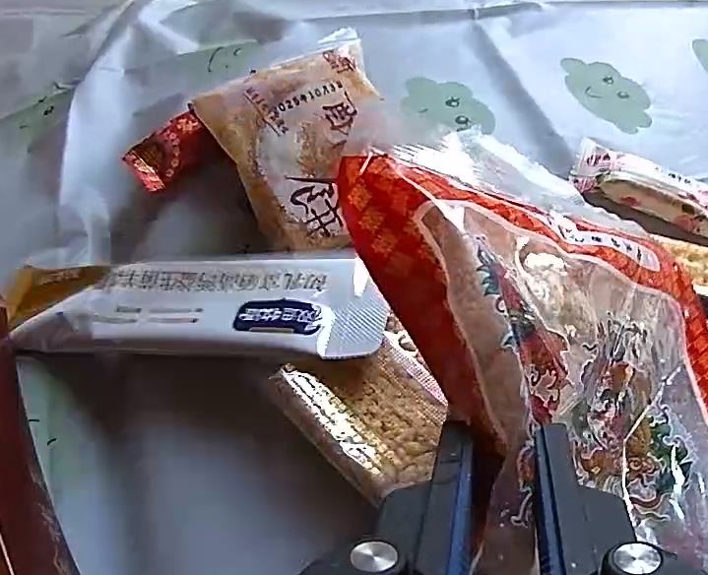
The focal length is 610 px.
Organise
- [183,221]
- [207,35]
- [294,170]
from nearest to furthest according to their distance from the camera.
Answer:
[294,170] → [183,221] → [207,35]

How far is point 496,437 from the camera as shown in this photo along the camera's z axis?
11.0cm

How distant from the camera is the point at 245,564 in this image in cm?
16.9

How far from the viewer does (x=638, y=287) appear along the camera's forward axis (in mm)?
130

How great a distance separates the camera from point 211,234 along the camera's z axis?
24.4 centimetres

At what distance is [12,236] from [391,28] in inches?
9.25

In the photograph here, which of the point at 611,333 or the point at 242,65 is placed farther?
the point at 242,65

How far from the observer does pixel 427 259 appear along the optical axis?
4.69 inches

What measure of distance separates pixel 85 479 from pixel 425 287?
15.0cm

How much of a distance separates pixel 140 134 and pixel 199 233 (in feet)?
0.28

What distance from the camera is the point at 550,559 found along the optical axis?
0.251ft

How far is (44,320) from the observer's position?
21.7 centimetres

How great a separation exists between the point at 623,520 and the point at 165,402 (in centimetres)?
16.3

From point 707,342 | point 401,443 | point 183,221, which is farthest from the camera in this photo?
point 183,221

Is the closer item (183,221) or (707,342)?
(707,342)

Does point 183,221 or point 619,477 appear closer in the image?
point 619,477

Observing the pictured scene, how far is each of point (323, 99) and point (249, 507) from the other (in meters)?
0.15

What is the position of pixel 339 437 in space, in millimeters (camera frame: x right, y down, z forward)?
(-5, 43, 170)

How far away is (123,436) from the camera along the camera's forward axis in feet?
0.66

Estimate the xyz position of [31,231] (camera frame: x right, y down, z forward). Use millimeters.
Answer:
(-157, -25, 260)

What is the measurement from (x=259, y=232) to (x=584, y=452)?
165 millimetres

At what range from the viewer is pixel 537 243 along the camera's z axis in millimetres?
125

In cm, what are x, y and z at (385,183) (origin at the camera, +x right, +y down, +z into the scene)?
(0.6, -2.1, 12.4)
